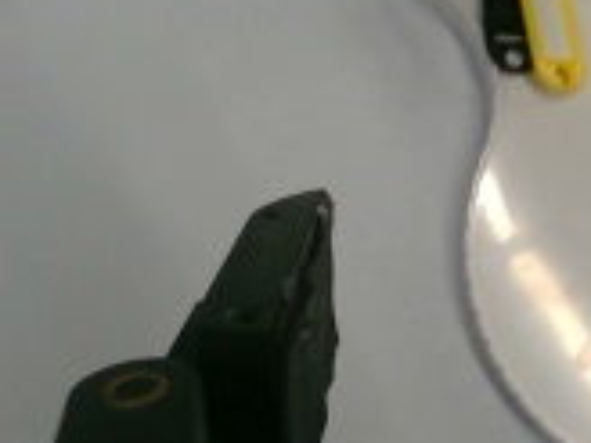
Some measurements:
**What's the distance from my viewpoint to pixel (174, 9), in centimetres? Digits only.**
30.1

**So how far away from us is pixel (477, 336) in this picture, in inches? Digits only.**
10.4

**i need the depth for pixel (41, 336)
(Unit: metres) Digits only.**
0.283

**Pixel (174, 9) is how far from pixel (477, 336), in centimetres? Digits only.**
16.4

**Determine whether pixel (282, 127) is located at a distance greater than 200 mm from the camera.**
yes

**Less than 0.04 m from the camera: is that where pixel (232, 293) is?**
no

